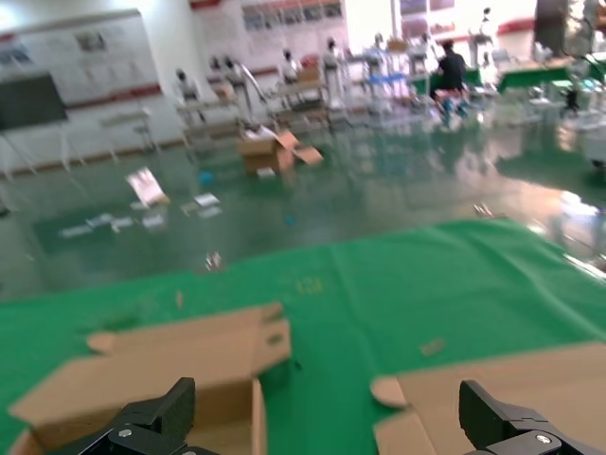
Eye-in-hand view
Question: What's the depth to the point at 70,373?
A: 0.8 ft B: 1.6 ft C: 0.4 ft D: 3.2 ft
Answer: B

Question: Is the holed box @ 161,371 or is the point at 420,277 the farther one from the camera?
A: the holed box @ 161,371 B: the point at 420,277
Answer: B

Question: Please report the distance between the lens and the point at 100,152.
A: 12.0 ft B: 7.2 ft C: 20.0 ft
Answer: C

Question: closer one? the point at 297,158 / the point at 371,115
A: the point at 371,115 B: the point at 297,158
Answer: B

